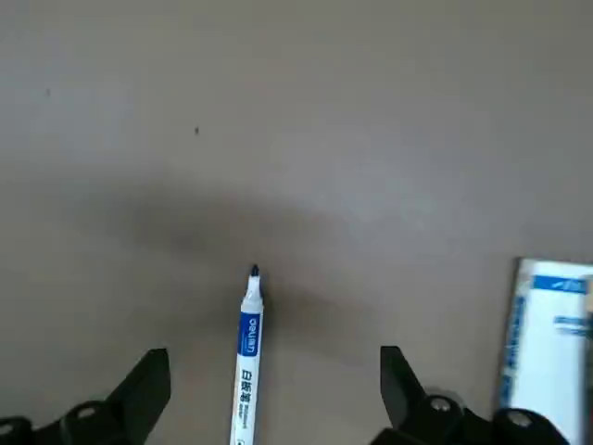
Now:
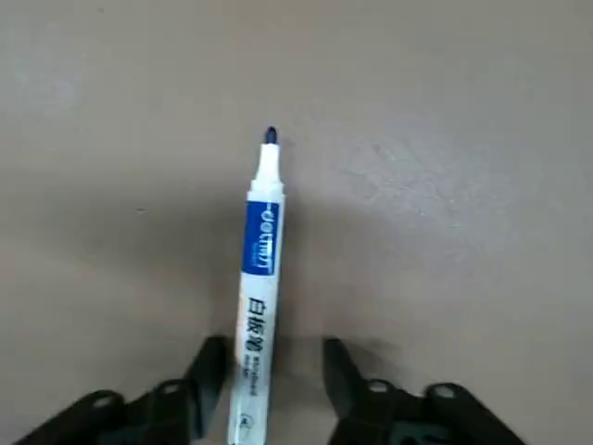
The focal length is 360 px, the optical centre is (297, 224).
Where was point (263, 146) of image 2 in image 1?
[250, 278]
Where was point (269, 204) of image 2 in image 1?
[254, 314]
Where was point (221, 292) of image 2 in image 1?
[224, 363]
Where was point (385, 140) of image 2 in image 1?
[325, 270]
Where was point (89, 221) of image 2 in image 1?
[138, 318]
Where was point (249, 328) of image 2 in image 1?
[242, 388]
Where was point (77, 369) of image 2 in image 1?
hidden
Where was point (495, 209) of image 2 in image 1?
[392, 312]
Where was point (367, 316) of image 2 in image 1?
[315, 377]
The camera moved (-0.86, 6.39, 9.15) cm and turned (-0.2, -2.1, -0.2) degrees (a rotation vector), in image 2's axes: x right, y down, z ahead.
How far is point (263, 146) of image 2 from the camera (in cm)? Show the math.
Same point in image 1: (250, 278)
Lens distortion: small
Without the rotation = (250, 278) rotated by (0.2, 2.1, 0.2) degrees = (263, 276)
Disparity in y = 276 - 146 = 130 px
Pixels from centre = 276 - 224 = 52 px
Depth = (focal length * move down - pixels from centre * move ahead) / disparity = (360 * 6.39 - 52 * 9.15) / 130 = (2300.4 - 475.8) / 130 = 1824.6 / 130 = 14.0 cm
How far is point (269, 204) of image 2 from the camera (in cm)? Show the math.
Same point in image 1: (254, 314)
Lens distortion: small
Without the rotation = (254, 314) rotated by (0.2, 2.1, 0.2) degrees = (267, 312)
Disparity in y = 312 - 204 = 108 px
Pixels from centre = 312 - 224 = 88 px
Depth = (focal length * move down - pixels from centre * move ahead) / disparity = (360 * 6.39 - 88 * 9.15) / 108 = (2300.4 - 805.2) / 108 = 1495.2 / 108 = 13.8 cm
